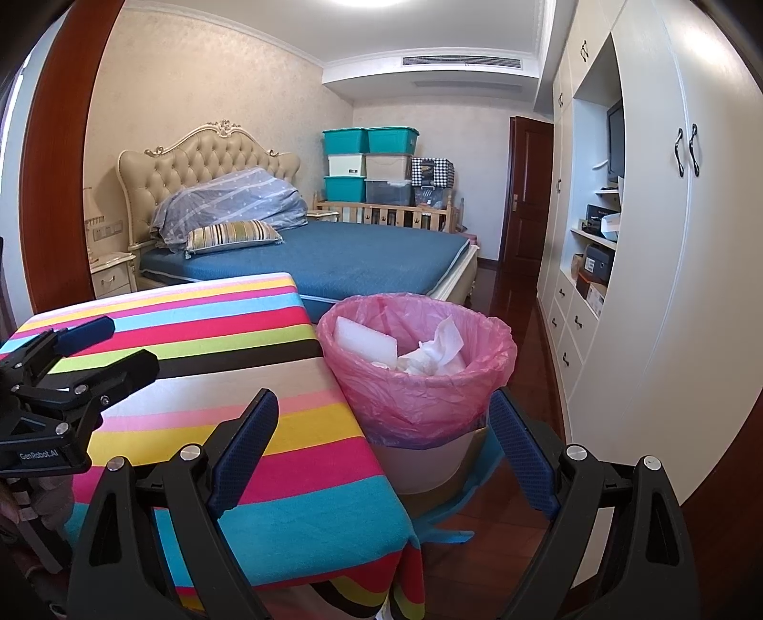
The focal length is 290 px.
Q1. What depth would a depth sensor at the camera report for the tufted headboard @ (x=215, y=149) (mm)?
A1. The distance between the lens and the tufted headboard @ (x=215, y=149) is 1901 mm.

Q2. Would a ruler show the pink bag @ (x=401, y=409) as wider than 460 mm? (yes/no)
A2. No.

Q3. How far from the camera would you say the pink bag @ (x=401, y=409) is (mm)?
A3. From the lens, the pink bag @ (x=401, y=409) is about 259 mm away.

